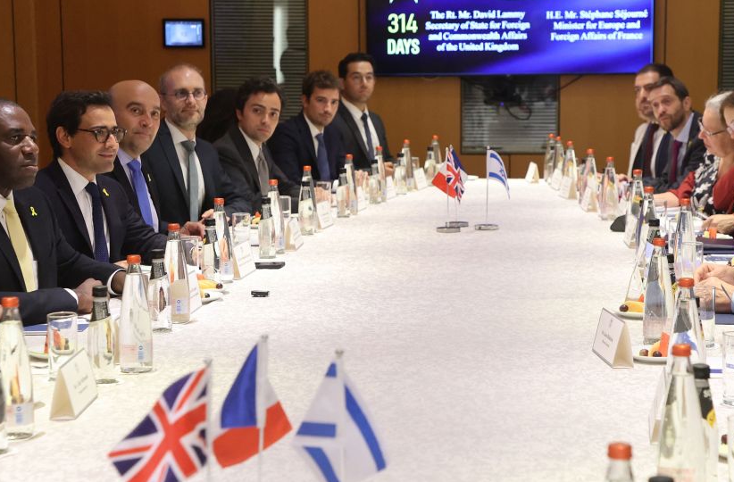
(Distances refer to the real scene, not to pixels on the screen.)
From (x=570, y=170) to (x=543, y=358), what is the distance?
160 inches

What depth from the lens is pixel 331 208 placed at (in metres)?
5.53

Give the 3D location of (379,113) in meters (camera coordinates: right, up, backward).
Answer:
(0.10, 1.00, -8.89)

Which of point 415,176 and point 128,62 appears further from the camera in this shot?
point 128,62

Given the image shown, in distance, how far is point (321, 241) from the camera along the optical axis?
4.58 meters

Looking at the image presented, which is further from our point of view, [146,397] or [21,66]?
[21,66]

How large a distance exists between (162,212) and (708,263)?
117 inches

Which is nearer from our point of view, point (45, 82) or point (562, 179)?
point (562, 179)

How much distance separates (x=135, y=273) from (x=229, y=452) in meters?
1.13

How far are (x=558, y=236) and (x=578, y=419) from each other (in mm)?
2608

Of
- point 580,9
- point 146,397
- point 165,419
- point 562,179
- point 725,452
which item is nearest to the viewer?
point 165,419

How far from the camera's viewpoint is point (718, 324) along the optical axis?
2.85m

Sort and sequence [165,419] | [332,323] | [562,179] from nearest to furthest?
[165,419] < [332,323] < [562,179]

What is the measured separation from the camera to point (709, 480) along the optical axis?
5.42 feet

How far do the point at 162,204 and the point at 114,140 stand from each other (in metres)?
1.24

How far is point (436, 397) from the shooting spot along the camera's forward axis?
222cm

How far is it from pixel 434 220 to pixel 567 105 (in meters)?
3.82

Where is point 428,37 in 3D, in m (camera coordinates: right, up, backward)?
(0.47, 1.56, -8.61)

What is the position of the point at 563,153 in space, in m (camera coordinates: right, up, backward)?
(1.35, 0.60, -7.68)

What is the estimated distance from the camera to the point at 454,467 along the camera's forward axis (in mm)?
1810

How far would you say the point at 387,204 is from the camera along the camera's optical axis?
607cm

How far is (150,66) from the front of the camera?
351 inches

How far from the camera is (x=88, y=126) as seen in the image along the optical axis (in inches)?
166
